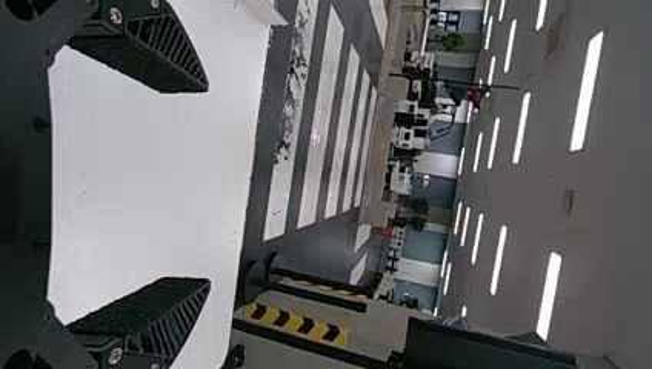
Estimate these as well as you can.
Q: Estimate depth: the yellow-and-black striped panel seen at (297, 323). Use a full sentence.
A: The distance between the lens and the yellow-and-black striped panel seen at (297, 323) is 2.398 m.
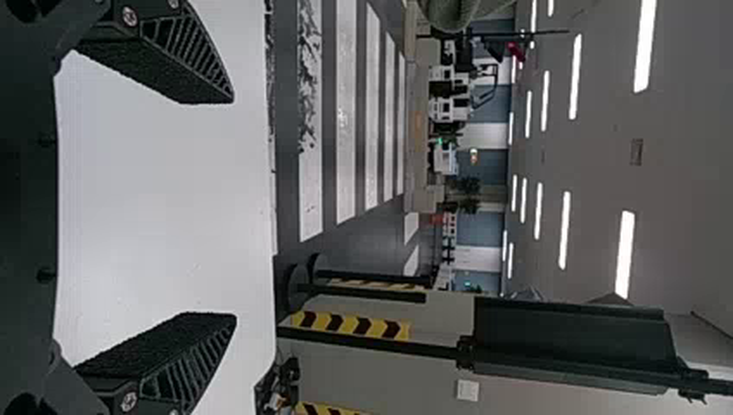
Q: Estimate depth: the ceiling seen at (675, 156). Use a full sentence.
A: The distance between the lens and the ceiling seen at (675, 156) is 2.935 m.
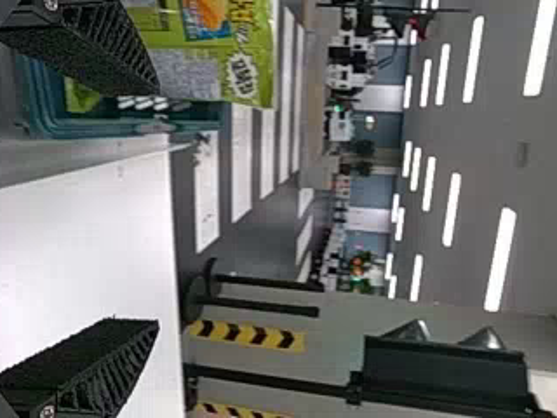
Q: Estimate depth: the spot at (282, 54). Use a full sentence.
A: The distance between the lens and the spot at (282, 54) is 4.724 m.
